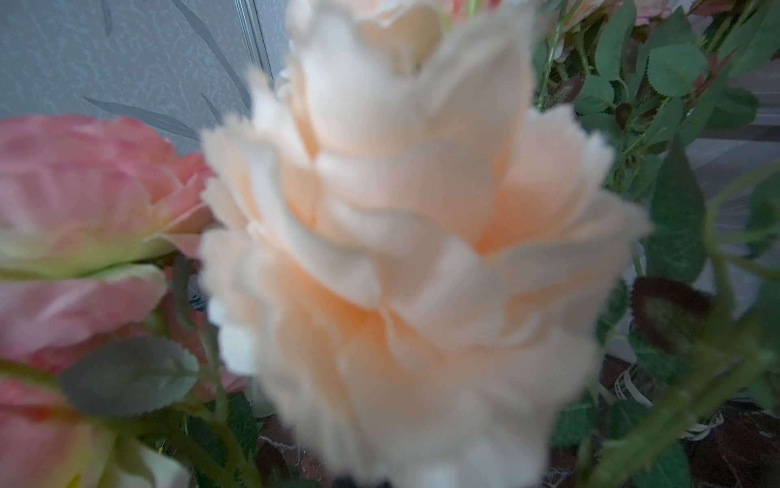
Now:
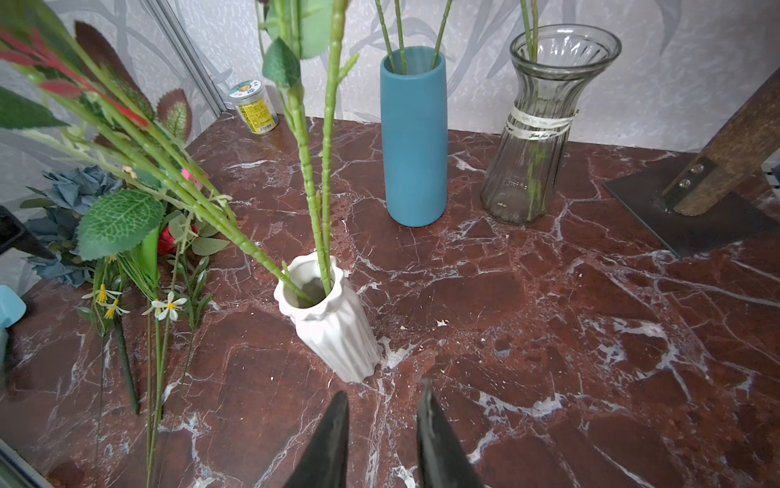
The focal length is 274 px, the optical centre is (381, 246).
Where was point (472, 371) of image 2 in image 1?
out of view
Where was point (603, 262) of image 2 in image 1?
out of view
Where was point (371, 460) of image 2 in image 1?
out of view
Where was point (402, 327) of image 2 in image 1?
out of view
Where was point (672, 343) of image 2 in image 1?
out of view
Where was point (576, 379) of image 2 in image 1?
out of view
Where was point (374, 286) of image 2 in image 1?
out of view
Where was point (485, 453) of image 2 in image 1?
out of view
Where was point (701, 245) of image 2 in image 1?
out of view
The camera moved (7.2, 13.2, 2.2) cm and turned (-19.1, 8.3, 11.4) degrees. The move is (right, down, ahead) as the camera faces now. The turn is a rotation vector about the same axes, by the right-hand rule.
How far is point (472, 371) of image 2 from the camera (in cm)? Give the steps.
Match in image 1: out of view, so can't triangulate
Depth by eye ≈ 32.1 cm
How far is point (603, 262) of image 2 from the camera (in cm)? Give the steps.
Match in image 1: out of view, so can't triangulate
Depth by eye ≈ 37.4 cm
